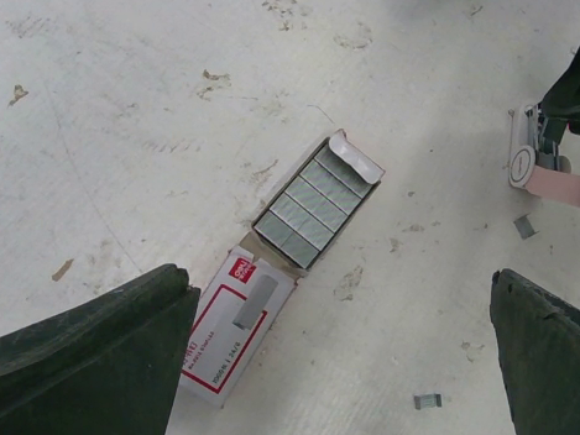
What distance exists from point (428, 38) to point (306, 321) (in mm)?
196

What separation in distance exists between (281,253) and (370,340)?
6.6 cm

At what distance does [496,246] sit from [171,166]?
0.624 feet

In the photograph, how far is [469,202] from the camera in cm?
31.2

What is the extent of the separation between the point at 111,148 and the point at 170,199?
39 mm

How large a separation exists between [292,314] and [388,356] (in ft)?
0.185

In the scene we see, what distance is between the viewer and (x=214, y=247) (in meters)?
0.281

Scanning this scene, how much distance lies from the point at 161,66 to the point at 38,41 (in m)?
0.061

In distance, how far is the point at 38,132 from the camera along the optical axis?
281mm

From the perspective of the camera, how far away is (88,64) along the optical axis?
294mm

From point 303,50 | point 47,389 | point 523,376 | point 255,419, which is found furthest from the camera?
point 303,50

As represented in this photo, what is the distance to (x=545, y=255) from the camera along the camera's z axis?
31.1cm

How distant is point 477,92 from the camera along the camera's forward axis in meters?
0.332

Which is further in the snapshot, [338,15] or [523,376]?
[338,15]

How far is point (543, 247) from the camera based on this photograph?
312 millimetres

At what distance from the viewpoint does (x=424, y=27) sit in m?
0.337

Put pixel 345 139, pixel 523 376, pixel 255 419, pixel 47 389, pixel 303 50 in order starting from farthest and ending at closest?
pixel 303 50 → pixel 345 139 → pixel 255 419 → pixel 523 376 → pixel 47 389

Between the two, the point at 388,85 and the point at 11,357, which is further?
the point at 388,85

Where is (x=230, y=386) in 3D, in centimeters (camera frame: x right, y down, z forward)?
(-2.6, 7.6, 24.7)

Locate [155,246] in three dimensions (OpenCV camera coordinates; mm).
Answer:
(-66, 14, 277)

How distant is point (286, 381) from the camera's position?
270 mm

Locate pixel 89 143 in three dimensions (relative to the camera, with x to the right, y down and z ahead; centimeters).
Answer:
(-10.0, -3.7, 28.4)

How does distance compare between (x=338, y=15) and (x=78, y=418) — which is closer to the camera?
(x=78, y=418)
